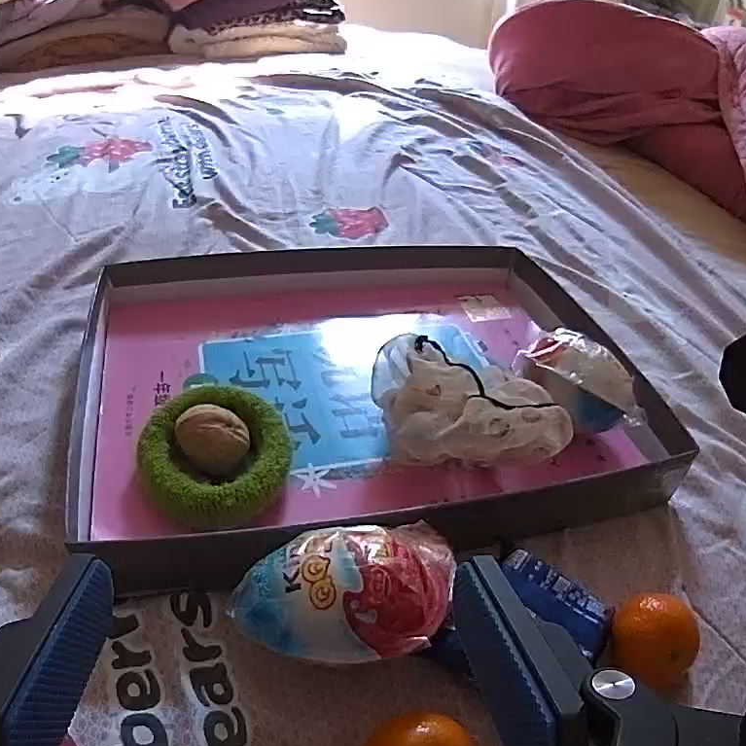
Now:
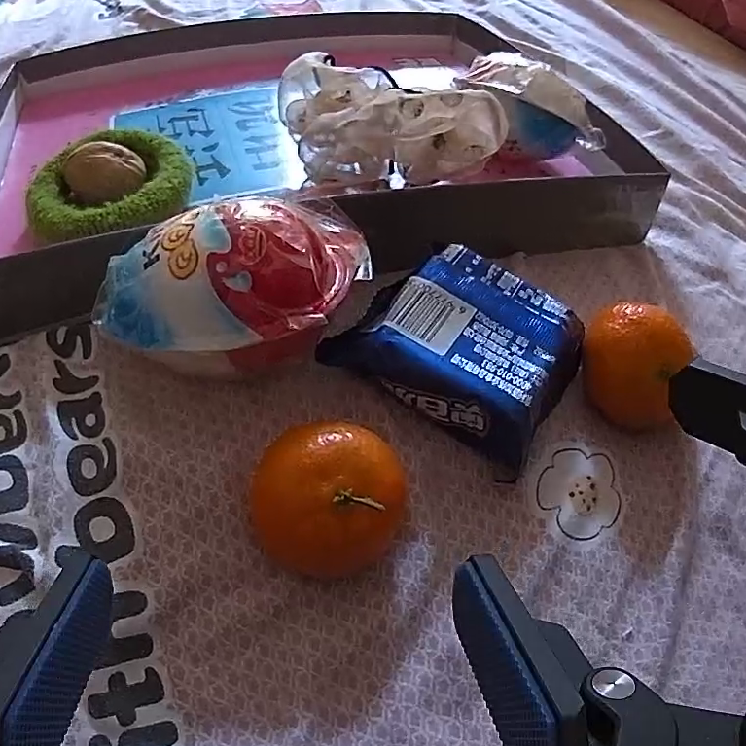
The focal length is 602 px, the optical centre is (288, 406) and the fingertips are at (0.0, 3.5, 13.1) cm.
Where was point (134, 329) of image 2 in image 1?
[273, 637]
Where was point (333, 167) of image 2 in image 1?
[418, 456]
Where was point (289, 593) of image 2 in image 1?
out of view
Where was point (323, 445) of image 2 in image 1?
[421, 739]
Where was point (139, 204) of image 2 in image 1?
[253, 487]
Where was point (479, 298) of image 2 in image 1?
[539, 604]
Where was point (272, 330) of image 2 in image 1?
[388, 650]
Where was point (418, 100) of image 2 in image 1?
[505, 419]
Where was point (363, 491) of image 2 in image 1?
out of view
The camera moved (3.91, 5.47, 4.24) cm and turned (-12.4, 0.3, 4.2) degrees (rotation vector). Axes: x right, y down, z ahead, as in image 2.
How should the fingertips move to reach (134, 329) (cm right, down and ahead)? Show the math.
Match in image 1: (273, 637)
Lens distortion: too large to triangulate
Depth ≈ 15.7 cm
Right of the camera = (x − centre x) × depth ÷ focal length = (134 − 288) × 15.7 ÷ 602 = -4.0 cm
Down from the camera = (y − centre y) × depth ÷ focal length = (329 − 406) × 15.7 ÷ 602 = -2.0 cm
Offset = (right, down, depth) − fingertips = (-4.0, -2.0, 15.7) − (0.0, 3.5, 13.1) = (-4.0, -5.5, 2.6) cm
Between the fingers? no
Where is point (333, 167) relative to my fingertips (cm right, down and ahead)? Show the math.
Match in image 1: (418, 456)
Lens distortion: too large to triangulate
Depth ≈ 21.5 cm
Right of the camera ≈ 1.7 cm
Down from the camera ≈ -9.0 cm
Offset = (right, down, depth) − fingertips = (1.7, -9.0, 21.5) − (0.0, 3.5, 13.1) = (1.7, -12.5, 8.4) cm
Between the fingers? no
